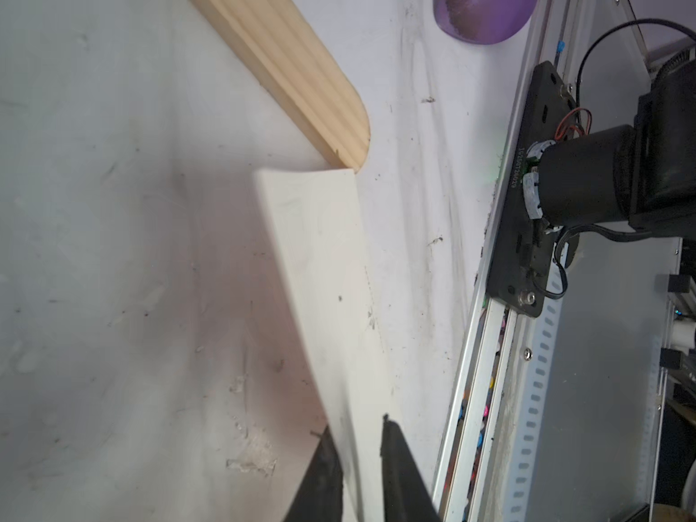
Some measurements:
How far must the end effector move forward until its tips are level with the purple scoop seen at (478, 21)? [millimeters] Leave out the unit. 188
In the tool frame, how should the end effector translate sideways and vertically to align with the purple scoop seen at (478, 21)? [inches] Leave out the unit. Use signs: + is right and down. 2.9, -5.2
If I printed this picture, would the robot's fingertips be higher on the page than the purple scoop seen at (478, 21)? no
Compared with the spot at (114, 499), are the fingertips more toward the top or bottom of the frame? top
